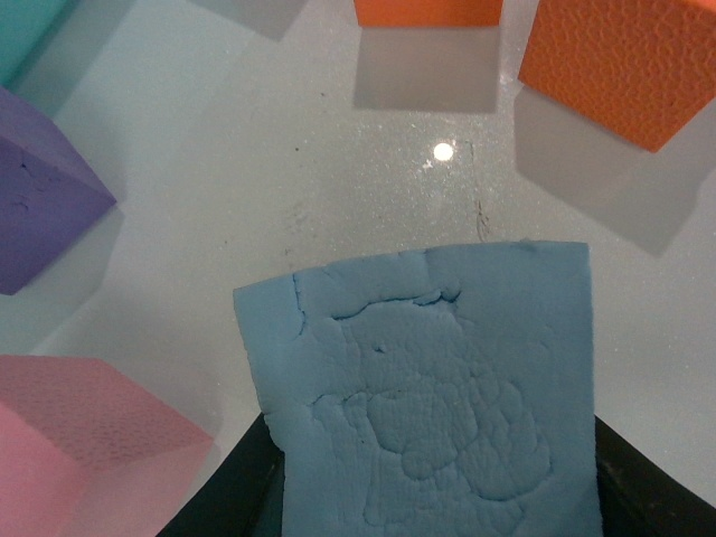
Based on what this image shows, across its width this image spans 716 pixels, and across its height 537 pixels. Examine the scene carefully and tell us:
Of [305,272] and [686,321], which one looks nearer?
[305,272]

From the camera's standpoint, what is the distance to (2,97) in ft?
0.614

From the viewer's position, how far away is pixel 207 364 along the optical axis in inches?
7.14

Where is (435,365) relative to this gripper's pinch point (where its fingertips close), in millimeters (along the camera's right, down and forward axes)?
(4, -8, -30)

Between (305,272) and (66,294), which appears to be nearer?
(305,272)

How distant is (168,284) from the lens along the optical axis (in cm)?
19.2

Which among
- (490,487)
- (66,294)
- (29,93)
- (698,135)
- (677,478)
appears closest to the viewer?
(490,487)

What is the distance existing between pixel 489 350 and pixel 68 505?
108 mm

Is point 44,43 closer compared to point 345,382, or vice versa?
point 345,382

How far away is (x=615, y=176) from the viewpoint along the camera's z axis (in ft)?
0.559

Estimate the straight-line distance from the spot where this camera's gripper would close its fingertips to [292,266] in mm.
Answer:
95

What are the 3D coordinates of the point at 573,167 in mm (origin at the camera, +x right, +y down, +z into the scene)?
(84, -42, 174)

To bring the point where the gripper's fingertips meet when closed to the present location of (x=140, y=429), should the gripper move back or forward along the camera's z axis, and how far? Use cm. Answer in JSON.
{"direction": "forward", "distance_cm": 4.4}

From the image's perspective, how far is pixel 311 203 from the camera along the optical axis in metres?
0.189

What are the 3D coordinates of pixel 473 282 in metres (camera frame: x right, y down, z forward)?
(0.018, 0.001, 0.071)

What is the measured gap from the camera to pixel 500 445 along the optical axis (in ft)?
0.224

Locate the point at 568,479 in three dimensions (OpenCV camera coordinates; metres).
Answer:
(0.032, 0.032, 0.068)

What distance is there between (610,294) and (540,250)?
0.369ft

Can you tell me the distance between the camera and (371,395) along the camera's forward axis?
0.071m

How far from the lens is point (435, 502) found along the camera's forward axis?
6.9cm

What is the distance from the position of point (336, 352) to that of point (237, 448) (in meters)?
0.024

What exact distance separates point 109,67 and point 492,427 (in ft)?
0.812

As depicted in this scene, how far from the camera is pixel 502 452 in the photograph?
0.068 meters

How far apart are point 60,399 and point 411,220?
135mm

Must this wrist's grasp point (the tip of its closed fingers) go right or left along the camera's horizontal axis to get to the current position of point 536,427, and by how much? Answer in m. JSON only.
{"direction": "right", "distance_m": 0.020}

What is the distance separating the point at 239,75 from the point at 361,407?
18.8 cm

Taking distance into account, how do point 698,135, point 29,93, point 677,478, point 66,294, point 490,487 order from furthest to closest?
1. point 29,93
2. point 66,294
3. point 698,135
4. point 677,478
5. point 490,487
